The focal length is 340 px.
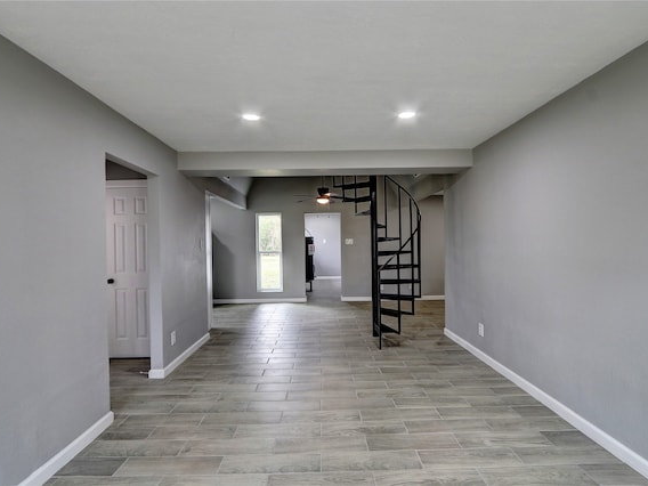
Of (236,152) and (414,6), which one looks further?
(236,152)

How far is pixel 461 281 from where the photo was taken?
14.5 feet

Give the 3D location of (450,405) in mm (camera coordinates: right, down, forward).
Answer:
(1046, 1347, 2802)

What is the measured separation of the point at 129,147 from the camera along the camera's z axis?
2.98m

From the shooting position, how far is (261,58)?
1.99 m

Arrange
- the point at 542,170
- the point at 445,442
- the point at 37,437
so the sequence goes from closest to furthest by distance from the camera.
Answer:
1. the point at 37,437
2. the point at 445,442
3. the point at 542,170

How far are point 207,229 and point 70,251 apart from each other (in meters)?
2.98

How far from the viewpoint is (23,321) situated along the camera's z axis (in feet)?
6.05

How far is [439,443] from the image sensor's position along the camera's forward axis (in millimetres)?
2281

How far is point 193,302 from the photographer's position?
4405 millimetres

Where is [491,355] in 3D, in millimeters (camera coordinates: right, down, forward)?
(1810, 1216, 3652)

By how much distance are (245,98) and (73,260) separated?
1.62 m

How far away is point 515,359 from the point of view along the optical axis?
126 inches

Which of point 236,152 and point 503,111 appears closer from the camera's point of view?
point 503,111

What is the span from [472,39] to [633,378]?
2.15 meters

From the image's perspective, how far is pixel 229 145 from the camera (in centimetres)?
378

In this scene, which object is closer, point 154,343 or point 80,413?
point 80,413

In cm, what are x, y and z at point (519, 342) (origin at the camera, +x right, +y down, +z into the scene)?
(181, 92, 312)

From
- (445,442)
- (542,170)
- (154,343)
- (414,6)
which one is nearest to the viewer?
(414,6)

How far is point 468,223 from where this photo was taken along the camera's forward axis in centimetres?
418

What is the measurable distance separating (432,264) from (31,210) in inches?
298

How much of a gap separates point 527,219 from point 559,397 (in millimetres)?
1447

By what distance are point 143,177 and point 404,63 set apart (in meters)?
3.23
